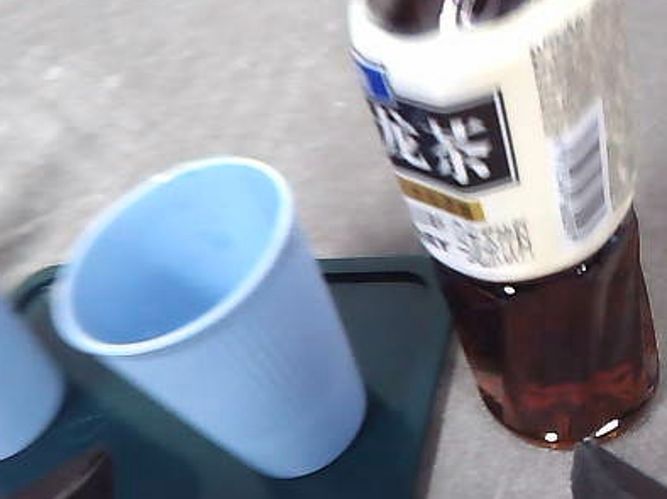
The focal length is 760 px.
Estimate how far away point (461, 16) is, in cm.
14.7
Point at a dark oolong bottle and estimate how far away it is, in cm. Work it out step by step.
Location: (515, 207)
Opposite edges: (397, 175), (629, 150)
Span in pixels = √((629 - 397)² + (175 - 150)²) = 233 px
True span ≈ 5.2 cm
Distance = focal length × true span / span in pixels = 760 × 5.2 / 233 = 17.0 cm
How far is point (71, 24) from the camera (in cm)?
65.6
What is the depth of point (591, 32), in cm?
14.6
